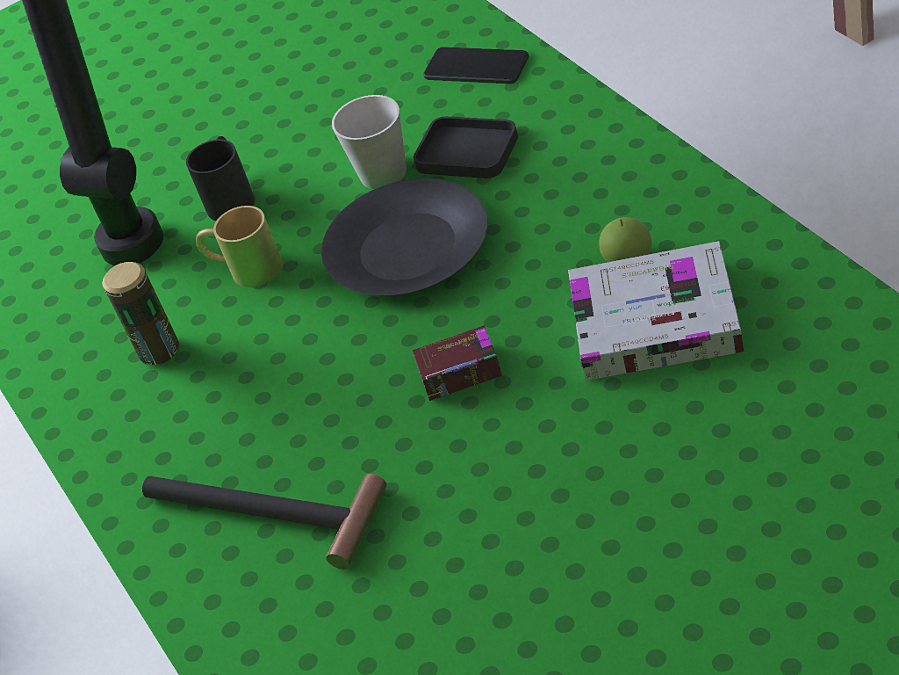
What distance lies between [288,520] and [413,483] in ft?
0.470

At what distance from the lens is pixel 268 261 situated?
2.095m

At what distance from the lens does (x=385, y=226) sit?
6.994 feet

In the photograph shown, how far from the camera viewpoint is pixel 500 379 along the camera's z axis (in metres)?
1.905

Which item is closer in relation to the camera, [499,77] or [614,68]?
[499,77]

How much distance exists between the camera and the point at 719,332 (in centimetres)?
183.0

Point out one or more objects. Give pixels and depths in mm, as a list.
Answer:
- hammer [284,509]: 1807 mm
- box [654,311]: 1874 mm

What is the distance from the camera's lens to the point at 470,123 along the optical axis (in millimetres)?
2232

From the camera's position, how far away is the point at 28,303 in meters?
2.186

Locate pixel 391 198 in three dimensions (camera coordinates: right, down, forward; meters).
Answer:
(-0.076, -0.181, 2.151)

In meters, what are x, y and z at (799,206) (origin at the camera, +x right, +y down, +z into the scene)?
(0.678, -0.253, 3.203)

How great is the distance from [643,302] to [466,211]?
317 mm

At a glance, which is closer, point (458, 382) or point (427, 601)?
point (427, 601)

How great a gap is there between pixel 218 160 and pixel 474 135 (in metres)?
0.346

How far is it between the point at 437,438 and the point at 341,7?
912mm

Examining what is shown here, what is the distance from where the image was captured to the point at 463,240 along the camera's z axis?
2.072m

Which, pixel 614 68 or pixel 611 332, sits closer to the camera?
pixel 611 332

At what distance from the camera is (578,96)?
2.240m
